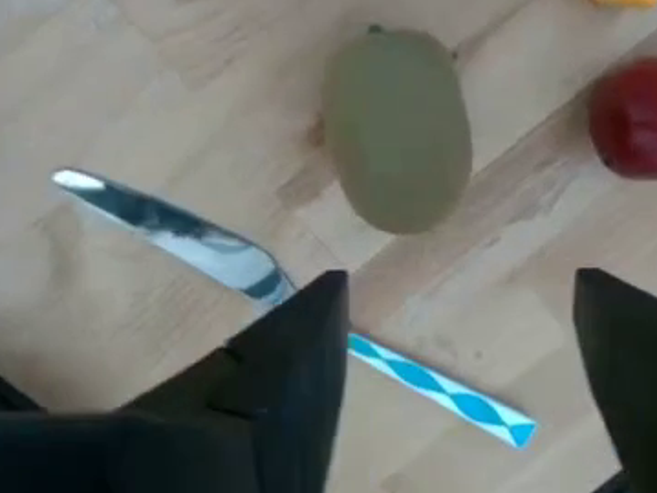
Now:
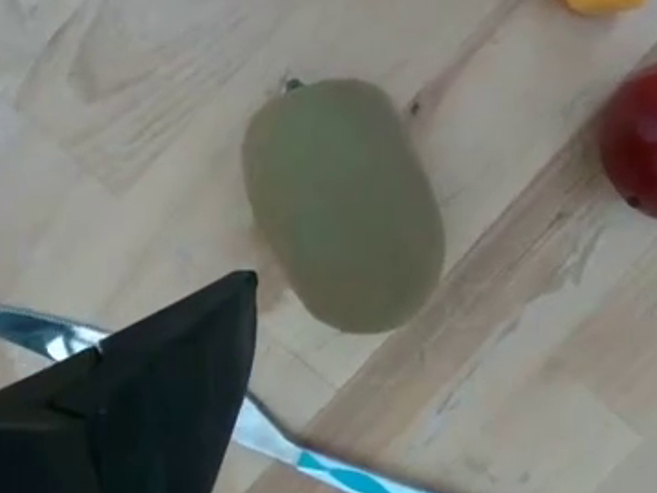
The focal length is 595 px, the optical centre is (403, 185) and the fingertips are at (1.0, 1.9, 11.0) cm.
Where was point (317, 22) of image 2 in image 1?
out of view
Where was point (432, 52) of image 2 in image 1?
[476, 12]
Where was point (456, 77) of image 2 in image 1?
[490, 36]
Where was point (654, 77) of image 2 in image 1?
[646, 72]
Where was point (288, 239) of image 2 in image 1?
[357, 153]
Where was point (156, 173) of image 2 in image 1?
[230, 75]
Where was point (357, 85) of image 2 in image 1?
[429, 39]
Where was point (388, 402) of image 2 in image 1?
[389, 286]
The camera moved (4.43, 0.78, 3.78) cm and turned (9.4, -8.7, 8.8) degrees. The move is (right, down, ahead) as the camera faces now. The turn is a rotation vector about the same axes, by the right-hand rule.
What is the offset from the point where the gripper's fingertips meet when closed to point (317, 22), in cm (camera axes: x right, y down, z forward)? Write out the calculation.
In image 1: out of view, so can't triangulate
Depth by eye: about 18.2 cm
Right of the camera = (x - centre x) * depth / focal length = (317 - 403) * 18.2 / 595 = -2.6 cm
Down from the camera = (y - centre y) * depth / focal length = (22 - 185) * 18.2 / 595 = -5.0 cm
Offset = (right, down, depth) - fingertips = (-2.6, -5.0, 18.2) - (1.0, 1.9, 11.0) = (-3.6, -6.9, 7.2) cm
Is that point where the fingertips would close? no
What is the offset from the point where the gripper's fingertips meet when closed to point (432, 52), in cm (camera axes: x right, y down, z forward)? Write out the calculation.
In image 1: (476, 12)
Lens distortion: small
Without the rotation = (476, 12) rotated by (-9.4, 8.7, -8.8) degrees = (546, 95)
Parallax in x = 546 - 432 = 114 px
Pixels from centre = 546 - 403 = 143 px
Depth = (focal length * move right - pixels from centre * move ahead) / parallax = (595 * 4.43 - 143 * 3.78) / 114 = (2635.85 - 540.54) / 114 = 2095.31 / 114 = 18.4 cm
Right of the camera = (x - centre x) * depth / focal length = (432 - 403) * 18.4 / 595 = 0.9 cm
Down from the camera = (y - centre y) * depth / focal length = (52 - 185) * 18.4 / 595 = -4.1 cm
Offset = (right, down, depth) - fingertips = (0.9, -4.1, 18.4) - (1.0, 1.9, 11.0) = (-0.1, -6.0, 7.4) cm
Is that point where the fingertips would close? no
